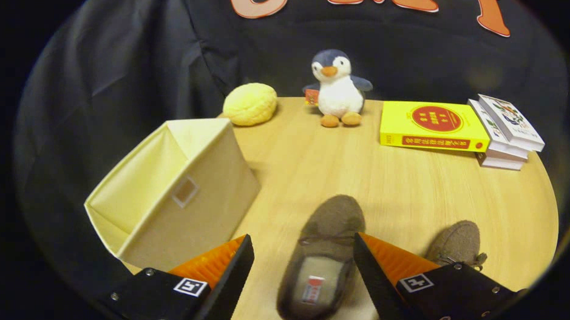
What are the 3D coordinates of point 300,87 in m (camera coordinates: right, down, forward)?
(0.059, -0.352, 0.790)

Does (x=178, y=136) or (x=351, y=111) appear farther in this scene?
(x=351, y=111)

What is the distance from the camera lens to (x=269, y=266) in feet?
0.889

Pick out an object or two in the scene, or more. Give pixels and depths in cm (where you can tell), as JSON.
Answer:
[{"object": "yellow book", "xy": [430, 125], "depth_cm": 35.5}, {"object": "cream fabric storage box", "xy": [175, 191], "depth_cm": 21.2}, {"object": "penguin toy", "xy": [338, 87], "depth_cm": 45.5}, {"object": "brown slipper-like shoe", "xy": [321, 259]}, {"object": "yellow round plush", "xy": [249, 105], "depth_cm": 53.0}, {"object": "wooden table", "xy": [412, 186], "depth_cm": 31.4}]

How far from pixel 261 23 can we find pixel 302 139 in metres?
0.601

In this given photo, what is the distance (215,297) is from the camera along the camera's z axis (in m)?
0.065

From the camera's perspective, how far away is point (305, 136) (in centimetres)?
50.2

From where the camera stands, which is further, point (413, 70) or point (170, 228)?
point (413, 70)

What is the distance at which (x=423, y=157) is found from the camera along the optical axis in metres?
0.355

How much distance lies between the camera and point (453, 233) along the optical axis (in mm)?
180

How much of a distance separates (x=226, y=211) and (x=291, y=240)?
118mm

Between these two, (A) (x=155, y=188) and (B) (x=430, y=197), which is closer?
(B) (x=430, y=197)

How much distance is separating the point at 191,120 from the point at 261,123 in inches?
12.27

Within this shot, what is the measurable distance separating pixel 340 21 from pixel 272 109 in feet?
1.382

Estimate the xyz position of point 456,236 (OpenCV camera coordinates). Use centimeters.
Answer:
(22.6, 12.0, 17.2)

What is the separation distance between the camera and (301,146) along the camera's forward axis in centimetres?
47.4

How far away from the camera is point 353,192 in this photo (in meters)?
0.342
